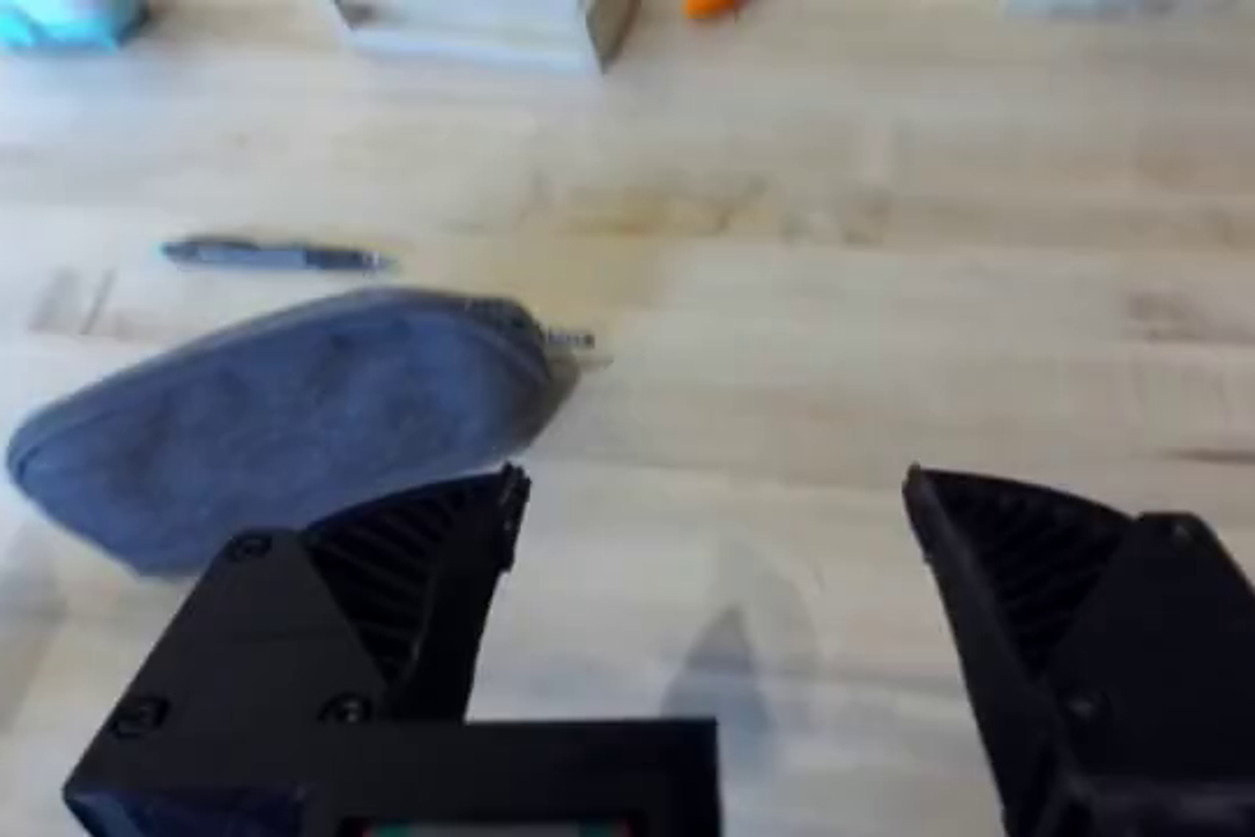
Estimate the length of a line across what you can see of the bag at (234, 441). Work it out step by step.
Real size ≈ 23.6 cm
Edges: (41, 511), (546, 329)
Apparent size = √((546 - 41)² + (511 - 329)²) = 537 px
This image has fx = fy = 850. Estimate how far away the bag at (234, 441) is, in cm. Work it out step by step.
Depth = focal length × real size / apparent size = 850 × 23.6 / 537 = 37.4 cm
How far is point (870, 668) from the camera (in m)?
0.36
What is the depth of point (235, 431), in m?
0.38
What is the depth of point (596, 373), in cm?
43.5
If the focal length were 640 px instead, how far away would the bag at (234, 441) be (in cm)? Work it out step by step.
Depth = focal length × real size / apparent size = 640 × 23.6 / 537 = 28.1 cm
